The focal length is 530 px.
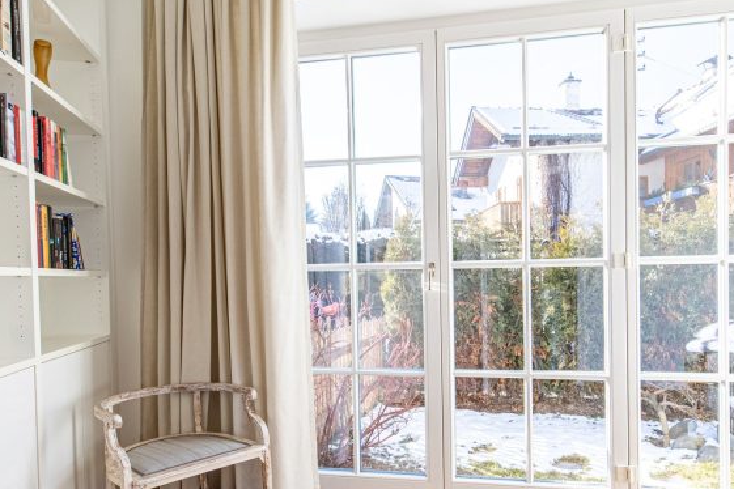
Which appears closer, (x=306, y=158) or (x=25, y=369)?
(x=25, y=369)

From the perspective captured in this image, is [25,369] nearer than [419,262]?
Yes

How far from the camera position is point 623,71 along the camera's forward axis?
2.15 metres

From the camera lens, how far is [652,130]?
2.13m

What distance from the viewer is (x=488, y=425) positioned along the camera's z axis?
2.24m

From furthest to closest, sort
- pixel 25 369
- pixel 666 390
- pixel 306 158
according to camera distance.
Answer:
pixel 306 158, pixel 666 390, pixel 25 369

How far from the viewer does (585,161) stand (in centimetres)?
219

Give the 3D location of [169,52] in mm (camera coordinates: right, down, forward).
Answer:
(-758, -740, 2228)

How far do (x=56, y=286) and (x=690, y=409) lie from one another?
105 inches

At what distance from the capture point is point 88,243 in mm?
2324

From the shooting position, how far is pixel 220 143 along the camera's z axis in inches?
86.0

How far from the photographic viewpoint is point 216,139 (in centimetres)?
219

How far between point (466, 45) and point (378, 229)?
2.92 feet

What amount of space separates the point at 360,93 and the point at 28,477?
1.89 m

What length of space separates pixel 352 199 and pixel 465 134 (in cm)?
57

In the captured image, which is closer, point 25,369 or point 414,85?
point 25,369

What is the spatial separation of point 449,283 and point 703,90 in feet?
4.25

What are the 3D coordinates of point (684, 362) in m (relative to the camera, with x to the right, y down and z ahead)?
(1.32, 0.49, 2.03)

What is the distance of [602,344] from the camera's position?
6.95 ft

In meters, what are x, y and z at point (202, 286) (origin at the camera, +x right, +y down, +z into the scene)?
(-0.64, 0.18, 2.16)

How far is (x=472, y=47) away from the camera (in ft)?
7.71

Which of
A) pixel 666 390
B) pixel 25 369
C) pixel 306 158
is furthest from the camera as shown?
pixel 306 158

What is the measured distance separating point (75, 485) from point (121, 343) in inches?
23.8
